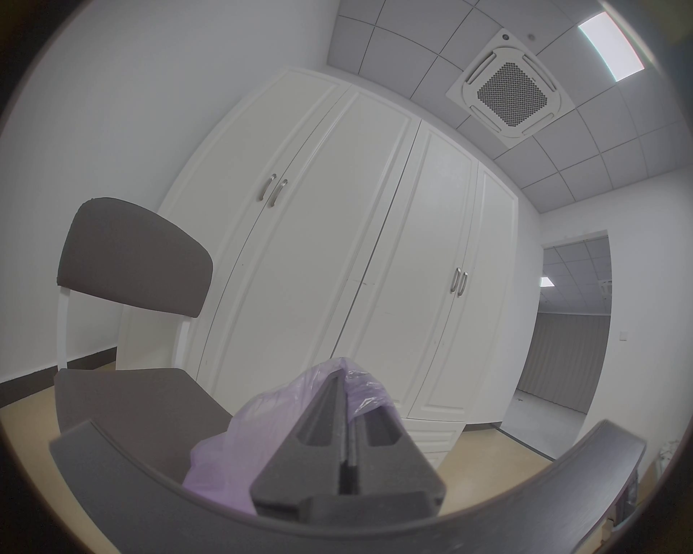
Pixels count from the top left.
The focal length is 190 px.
In three-dimensional space, how far apart are the surface at <474, 191> and the surface at <390, 358> (m)? Answer in a sentence.
Answer: The distance from the surface at <474, 191> to the surface at <390, 358> is 0.888 m.
does the surface at <390, 358> exceed 1 m in distance from the camera
Answer: no
what is distance of the surface at <452, 396> to the camera
Use m. Answer in a sentence.
Answer: From the look of it, the surface at <452, 396> is 0.688 m from the camera.
Can you tell how far the surface at <262, 197> is from the camera (m)? Answer in a sentence.
Answer: The surface at <262, 197> sits 0.563 m from the camera.
Depth of the surface at <345, 127> minus depth of the surface at <192, 325> (m)? Answer in a sentence.
Answer: Along the viewing axis, the surface at <345, 127> lies beyond the surface at <192, 325> by 0.156 m.
Tell me the distance between the camera and the surface at <382, 294>. Use m. Answer in a sentence.
Answer: Measured from the camera, the surface at <382, 294> is 0.636 m away.
distance camera the surface at <474, 191>
Use m. Answer in a sentence.
Answer: The surface at <474, 191> sits 0.777 m from the camera.
